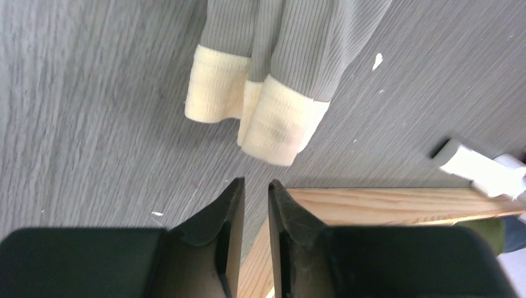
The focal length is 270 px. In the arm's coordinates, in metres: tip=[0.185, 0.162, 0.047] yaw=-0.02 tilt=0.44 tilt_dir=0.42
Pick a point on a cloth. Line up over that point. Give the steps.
Cloth: pixel (280, 46)
Going straight down, the gripper lands at: (231, 145)
Gap right in the image ≈ 0.014 m
Gap up in the image ≈ 0.072 m
Image right, in the arm's axes = (cos(yaw), sin(yaw)) = (cos(-0.02), sin(-0.02)) = (1.000, -0.020)
Image up, in the arm's axes = (-sin(yaw), cos(yaw)) = (0.020, 1.000)
Move = gap right × image right + gap up × image up = 0.014 × (1.000, -0.020) + 0.072 × (0.020, 1.000) = (0.015, 0.072) m
Target = tip + move = (0.185, 0.162) + (0.015, 0.072) = (0.200, 0.234) m
Distance to move = √(0.015² + 0.072²) = 0.074 m
Lined up before moving (within 0.02 m)? 0.074 ≥ 0.02, so no
